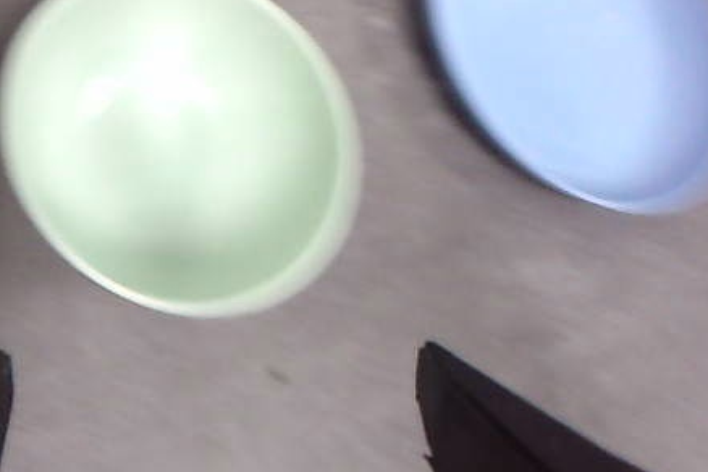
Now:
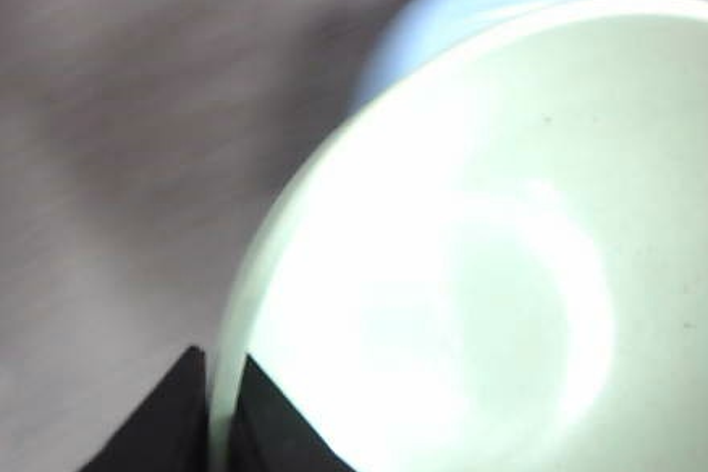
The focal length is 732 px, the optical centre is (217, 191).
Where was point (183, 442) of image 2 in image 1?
on the gripper
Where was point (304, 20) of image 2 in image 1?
out of view
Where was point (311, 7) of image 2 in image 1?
out of view
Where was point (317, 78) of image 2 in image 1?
out of view
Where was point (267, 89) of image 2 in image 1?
out of view
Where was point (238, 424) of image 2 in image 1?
on the gripper
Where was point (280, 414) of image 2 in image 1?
on the gripper
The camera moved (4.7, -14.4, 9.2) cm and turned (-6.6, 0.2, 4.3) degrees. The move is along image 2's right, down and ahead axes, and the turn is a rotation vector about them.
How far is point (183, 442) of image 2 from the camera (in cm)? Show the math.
Match in image 1: it moves with the camera, so can't triangulate
Depth ≈ 9.0 cm
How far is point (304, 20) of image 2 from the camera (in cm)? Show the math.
Match in image 1: out of view, so can't triangulate
Depth ≈ 29.5 cm
